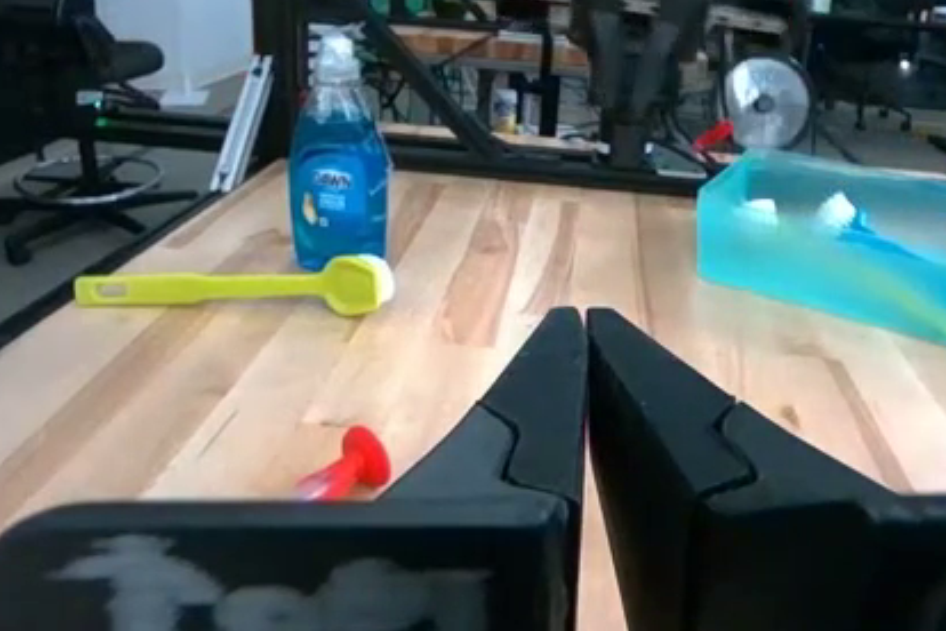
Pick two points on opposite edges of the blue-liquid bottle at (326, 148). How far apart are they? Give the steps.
Actual size: about 6.6 cm
Edge pixels: (291, 148), (387, 148)
Size in the image = 387 - 291 = 96 px
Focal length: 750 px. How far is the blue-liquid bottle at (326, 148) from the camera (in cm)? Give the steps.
Depth = focal length * actual size / size in the image = 750 * 6.6 / 96 = 51.6 cm
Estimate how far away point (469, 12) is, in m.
2.054
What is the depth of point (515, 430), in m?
0.069
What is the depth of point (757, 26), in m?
0.438
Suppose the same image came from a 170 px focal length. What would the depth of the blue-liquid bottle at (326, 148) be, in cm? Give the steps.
Depth = focal length * actual size / size in the image = 170 * 6.6 / 96 = 11.7 cm
